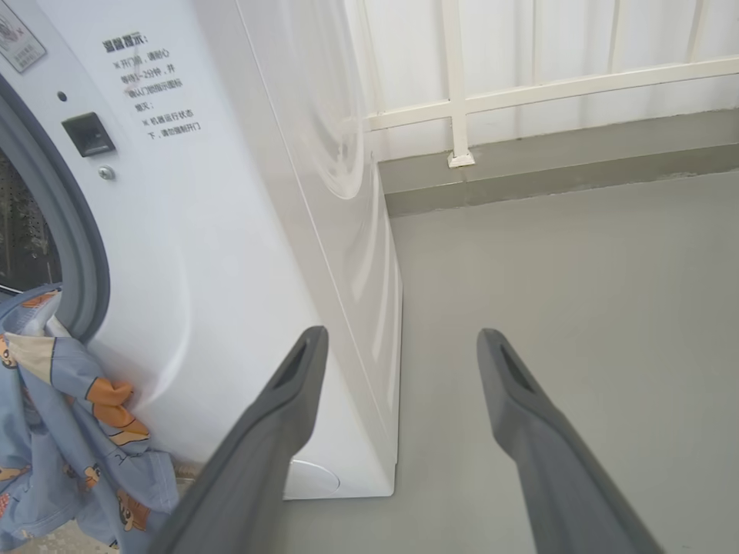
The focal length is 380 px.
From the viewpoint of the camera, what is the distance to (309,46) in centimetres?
31.2

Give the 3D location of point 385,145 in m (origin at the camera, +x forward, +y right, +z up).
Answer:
(1.074, 0.044, 0.369)

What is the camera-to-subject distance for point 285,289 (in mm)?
254

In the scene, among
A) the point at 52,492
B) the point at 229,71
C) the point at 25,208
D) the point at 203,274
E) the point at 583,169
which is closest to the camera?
the point at 229,71

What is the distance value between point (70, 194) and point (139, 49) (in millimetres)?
123

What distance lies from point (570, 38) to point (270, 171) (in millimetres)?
959

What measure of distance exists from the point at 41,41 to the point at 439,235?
79.2 cm

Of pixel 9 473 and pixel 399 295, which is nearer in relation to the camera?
pixel 9 473

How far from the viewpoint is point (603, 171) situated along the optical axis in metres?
0.898

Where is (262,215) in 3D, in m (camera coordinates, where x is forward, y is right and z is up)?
(0.221, -0.061, 0.035)

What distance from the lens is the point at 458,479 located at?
18.10 inches

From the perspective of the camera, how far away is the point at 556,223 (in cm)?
84.3

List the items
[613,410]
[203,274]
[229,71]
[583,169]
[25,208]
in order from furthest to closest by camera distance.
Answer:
[583,169] → [25,208] → [613,410] → [203,274] → [229,71]

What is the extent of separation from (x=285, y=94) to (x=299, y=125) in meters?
0.023

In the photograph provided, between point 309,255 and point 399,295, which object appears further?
point 399,295

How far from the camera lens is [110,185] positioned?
0.776 feet

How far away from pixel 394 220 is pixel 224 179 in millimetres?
828

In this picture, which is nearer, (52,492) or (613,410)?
(52,492)

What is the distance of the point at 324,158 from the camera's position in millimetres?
322

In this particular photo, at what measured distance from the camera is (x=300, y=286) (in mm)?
254

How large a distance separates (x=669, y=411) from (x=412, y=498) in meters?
0.343

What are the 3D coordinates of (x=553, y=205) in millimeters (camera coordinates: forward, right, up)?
(904, 448, 173)

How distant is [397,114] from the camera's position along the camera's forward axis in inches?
35.88
